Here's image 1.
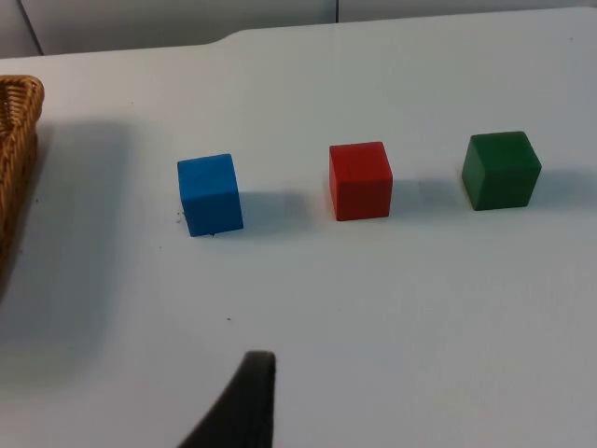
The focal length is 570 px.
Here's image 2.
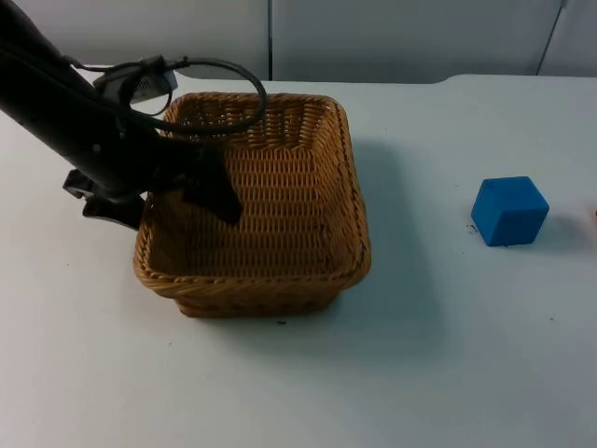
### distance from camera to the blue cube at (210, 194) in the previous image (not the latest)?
Close to 48.5 centimeters.

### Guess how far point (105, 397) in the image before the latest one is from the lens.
About 42.4 centimeters.

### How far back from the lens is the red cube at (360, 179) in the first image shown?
Around 49.1 centimeters.

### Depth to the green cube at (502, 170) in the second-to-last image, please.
About 48.4 centimeters from the camera.

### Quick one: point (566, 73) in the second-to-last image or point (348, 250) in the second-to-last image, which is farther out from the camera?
That's point (566, 73) in the second-to-last image.

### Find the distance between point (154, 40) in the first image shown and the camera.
The depth is 81.0 centimeters.

